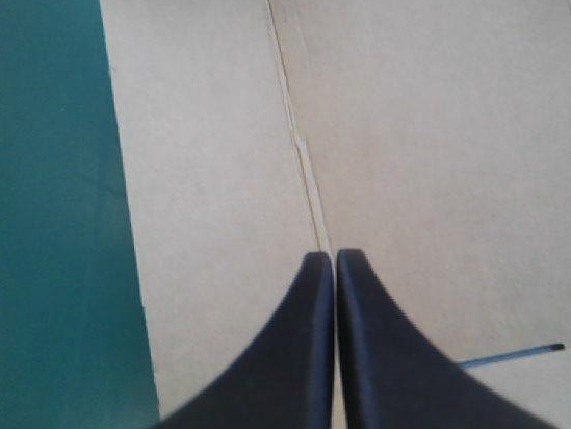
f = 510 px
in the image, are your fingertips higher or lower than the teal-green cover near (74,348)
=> Higher.
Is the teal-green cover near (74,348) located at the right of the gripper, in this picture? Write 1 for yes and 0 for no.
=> 0
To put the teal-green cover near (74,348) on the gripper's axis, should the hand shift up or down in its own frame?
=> Down.
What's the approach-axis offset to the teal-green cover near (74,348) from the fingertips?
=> 6.2 inches forward.
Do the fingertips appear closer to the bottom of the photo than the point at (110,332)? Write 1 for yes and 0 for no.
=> 0.
